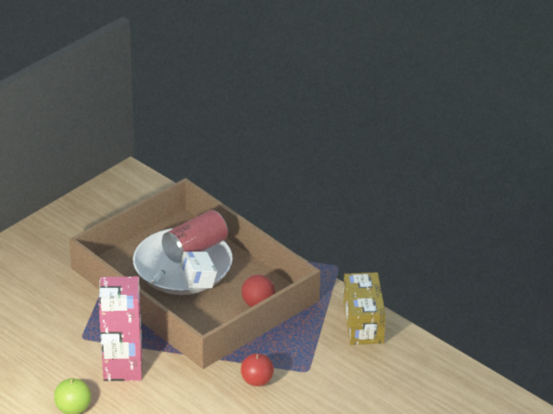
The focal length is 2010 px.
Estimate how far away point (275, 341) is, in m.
3.82
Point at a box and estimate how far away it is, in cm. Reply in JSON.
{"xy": [197, 270], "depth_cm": 383.3}
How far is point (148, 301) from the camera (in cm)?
380.7
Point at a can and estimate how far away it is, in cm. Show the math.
Location: (194, 235)
Endpoints: (164, 251), (225, 221)
Size in pixels = √((225 - 164)² + (251 - 221)²) = 68 px
Real size ≈ 13.4 cm
Depth = focal length · real size / size in pixels = 2010 · 13.4 / 68 = 396.1 cm
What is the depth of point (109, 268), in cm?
387.1
